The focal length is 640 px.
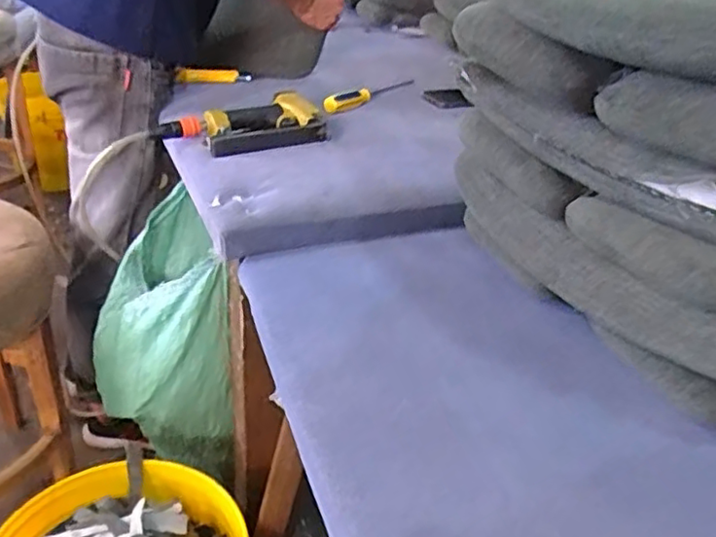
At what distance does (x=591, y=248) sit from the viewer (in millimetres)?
543

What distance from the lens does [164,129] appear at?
3.062 ft

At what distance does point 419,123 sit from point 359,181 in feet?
0.94

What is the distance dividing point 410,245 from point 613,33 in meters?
0.39

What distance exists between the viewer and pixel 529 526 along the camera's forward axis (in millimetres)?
449

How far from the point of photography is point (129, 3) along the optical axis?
40.33 inches

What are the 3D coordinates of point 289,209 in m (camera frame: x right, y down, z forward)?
(-0.083, -0.071, 0.775)

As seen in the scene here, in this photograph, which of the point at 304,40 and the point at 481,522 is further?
the point at 304,40

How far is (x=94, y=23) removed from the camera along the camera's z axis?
105.4 centimetres

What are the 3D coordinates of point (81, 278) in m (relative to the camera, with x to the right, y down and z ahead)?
(-0.567, 0.021, 1.310)

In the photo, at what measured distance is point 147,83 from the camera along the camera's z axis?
102.1 centimetres

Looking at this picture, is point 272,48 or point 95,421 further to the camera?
point 95,421

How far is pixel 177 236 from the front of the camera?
1.07m

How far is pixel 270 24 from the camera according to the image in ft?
3.85

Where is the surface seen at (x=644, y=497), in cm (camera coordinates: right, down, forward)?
(21.1, 16.9, 47.2)

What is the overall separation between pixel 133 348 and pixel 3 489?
39.5 cm

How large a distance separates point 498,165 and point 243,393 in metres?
0.49

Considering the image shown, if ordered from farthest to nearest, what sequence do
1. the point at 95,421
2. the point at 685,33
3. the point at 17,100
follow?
the point at 17,100, the point at 95,421, the point at 685,33

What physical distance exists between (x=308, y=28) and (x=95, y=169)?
0.47m

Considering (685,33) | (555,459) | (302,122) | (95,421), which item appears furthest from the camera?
(95,421)

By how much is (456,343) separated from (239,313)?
0.34m

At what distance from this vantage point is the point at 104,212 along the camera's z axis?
113.9 cm

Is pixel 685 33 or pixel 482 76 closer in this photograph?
pixel 685 33
